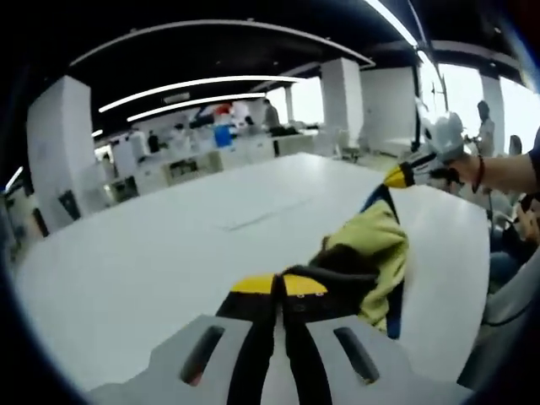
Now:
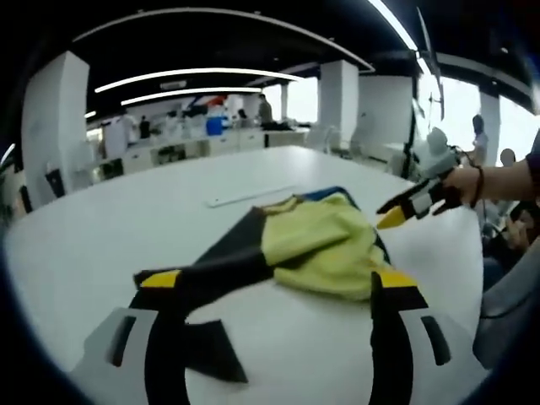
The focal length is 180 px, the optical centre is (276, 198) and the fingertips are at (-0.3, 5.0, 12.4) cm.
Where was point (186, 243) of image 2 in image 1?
[206, 272]
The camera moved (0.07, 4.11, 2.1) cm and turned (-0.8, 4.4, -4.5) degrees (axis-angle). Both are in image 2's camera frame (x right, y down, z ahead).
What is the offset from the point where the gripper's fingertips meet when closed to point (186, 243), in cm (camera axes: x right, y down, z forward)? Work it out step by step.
Same point in image 1: (206, 272)
Lens distortion: too large to triangulate
Depth by eye ≈ 29.1 cm
Right of the camera ≈ -16.3 cm
Down from the camera ≈ 8.2 cm
From the fingertips = (right, down, depth) - fingertips = (-16.3, 8.2, 29.1) - (-0.3, 5.0, 12.4) = (-16.0, 3.2, 16.7) cm
Would the fingertips close on that exact spot? no
